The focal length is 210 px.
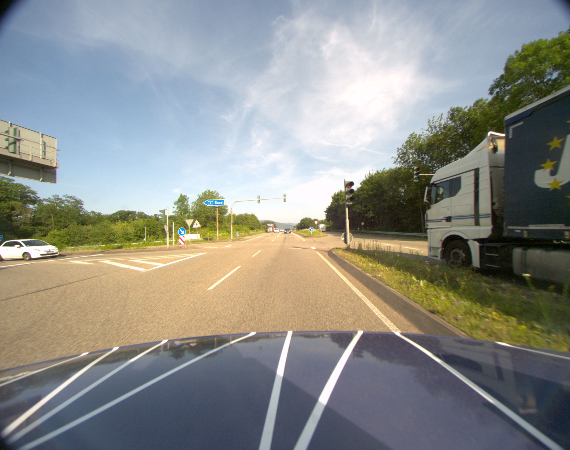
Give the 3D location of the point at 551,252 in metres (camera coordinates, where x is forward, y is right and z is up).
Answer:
(4.45, 5.90, -0.60)

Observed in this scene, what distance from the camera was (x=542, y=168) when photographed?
4.10 metres

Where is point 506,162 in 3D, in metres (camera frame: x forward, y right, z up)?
(4.81, 5.24, 1.46)

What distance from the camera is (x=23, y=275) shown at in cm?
955

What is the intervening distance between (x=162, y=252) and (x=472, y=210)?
19.3 metres

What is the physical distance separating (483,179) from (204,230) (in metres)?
41.6

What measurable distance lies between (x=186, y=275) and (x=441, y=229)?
923 cm

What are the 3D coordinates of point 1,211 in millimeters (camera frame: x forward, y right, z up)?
(77663, -102102, 4724)

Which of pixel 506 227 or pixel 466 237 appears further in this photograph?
pixel 466 237

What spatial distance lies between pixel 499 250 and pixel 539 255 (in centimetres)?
75

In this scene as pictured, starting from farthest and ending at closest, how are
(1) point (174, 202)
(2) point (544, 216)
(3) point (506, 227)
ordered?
(1) point (174, 202), (3) point (506, 227), (2) point (544, 216)

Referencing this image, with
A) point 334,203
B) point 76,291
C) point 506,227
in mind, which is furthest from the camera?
point 334,203

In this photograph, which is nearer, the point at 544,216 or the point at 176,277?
the point at 544,216

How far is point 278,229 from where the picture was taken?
257 ft

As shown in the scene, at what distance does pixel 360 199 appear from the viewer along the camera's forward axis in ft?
155

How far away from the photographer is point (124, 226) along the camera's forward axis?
66.3 m

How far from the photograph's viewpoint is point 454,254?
6368 mm

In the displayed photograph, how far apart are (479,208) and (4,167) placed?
976 inches

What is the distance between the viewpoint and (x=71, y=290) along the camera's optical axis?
6.48 metres

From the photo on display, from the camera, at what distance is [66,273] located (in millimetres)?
9618

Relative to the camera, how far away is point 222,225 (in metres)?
47.3

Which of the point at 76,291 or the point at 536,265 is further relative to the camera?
the point at 76,291

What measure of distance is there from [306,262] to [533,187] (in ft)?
23.5
